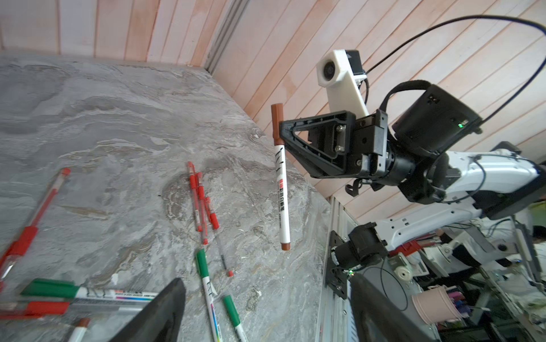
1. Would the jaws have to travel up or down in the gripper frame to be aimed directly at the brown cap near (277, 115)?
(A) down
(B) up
B
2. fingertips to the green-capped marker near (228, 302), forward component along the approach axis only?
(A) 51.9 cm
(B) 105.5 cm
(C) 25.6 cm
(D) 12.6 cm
D
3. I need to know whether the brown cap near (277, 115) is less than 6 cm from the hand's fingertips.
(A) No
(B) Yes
A
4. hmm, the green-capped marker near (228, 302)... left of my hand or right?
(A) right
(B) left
B
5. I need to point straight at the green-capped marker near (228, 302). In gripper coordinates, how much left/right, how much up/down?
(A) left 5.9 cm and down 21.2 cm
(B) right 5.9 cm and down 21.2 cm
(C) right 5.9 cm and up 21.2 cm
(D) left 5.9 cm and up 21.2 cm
A
